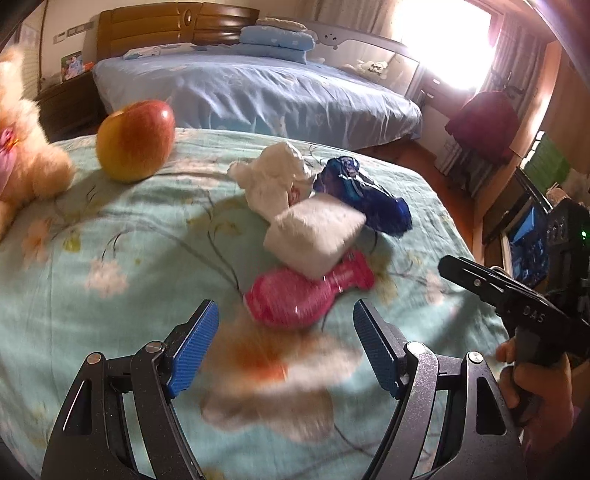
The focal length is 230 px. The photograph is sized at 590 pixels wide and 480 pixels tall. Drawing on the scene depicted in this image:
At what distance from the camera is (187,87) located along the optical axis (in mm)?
310

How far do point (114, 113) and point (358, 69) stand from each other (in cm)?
204.4

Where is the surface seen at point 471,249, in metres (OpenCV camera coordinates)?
(1.248, 0.046, 1.138)

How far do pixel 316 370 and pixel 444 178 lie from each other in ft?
7.893

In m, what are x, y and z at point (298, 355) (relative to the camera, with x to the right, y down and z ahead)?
(0.009, 0.071, 0.131)

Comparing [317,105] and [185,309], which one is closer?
[185,309]

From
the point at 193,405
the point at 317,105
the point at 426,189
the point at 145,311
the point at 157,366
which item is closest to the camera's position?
the point at 157,366

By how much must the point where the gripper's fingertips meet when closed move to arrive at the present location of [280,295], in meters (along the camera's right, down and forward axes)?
(-0.002, -0.002, 0.011)

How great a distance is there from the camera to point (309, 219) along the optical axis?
15.8 centimetres

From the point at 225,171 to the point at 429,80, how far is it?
2.696 metres

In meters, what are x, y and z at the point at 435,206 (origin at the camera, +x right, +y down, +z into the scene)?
(0.235, -0.057, 0.294)

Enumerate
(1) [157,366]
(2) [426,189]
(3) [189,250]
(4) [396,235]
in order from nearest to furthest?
(1) [157,366] → (3) [189,250] → (4) [396,235] → (2) [426,189]

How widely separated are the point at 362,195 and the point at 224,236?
0.128 meters

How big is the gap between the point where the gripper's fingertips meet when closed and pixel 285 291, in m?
0.014

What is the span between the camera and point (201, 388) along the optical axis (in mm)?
106

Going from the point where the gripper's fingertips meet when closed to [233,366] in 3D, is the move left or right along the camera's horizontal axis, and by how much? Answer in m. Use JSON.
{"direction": "left", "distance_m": 0.030}

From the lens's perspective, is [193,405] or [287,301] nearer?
[193,405]

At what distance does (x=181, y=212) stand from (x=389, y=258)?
0.649 feet

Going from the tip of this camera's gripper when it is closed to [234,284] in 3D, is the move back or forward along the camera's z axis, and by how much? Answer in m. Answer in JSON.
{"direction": "forward", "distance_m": 0.025}

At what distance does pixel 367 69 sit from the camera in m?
1.405

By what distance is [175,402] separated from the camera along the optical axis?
96 millimetres

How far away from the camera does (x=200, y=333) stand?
8.9cm

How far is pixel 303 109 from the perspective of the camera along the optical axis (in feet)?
1.510

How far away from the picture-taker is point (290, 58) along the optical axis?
4.049 ft

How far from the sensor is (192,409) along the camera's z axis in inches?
3.80

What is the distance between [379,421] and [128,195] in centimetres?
28.2

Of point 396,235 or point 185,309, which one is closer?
point 185,309
